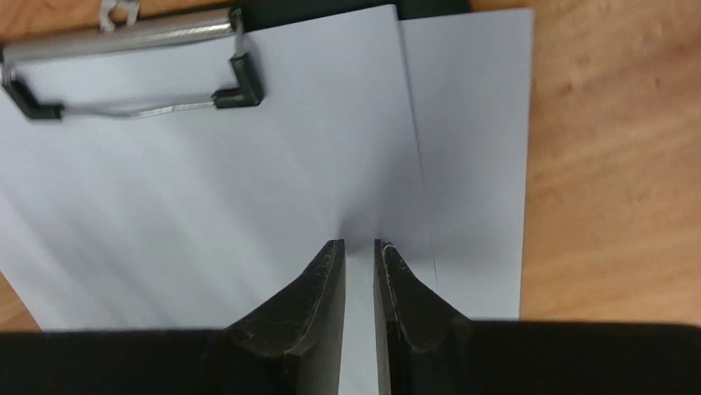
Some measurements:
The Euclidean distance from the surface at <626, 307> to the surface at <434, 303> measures 3.3 inches.
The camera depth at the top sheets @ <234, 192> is 6.3 inches.
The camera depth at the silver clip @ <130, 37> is 5.7 inches.
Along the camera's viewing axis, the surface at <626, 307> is 5.4 inches out.
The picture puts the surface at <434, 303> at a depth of 3.6 inches.
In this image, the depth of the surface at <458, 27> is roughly 4.5 inches.
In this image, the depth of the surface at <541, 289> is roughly 5.6 inches.
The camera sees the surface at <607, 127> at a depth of 4.6 inches.
